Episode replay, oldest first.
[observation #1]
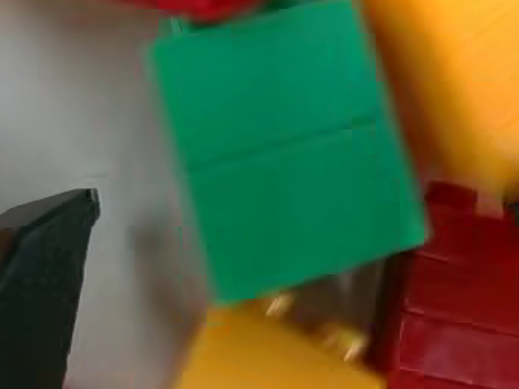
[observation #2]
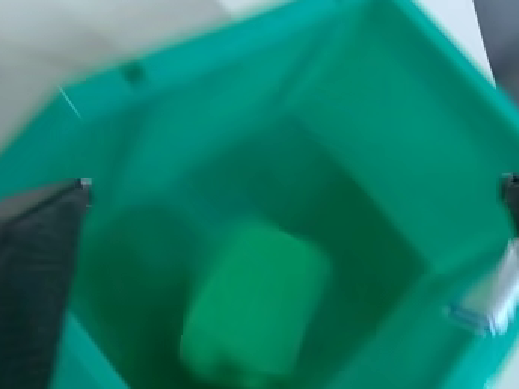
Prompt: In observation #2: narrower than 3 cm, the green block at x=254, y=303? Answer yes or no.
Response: No.

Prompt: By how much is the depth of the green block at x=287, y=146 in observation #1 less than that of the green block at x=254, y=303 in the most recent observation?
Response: 12.0 cm.

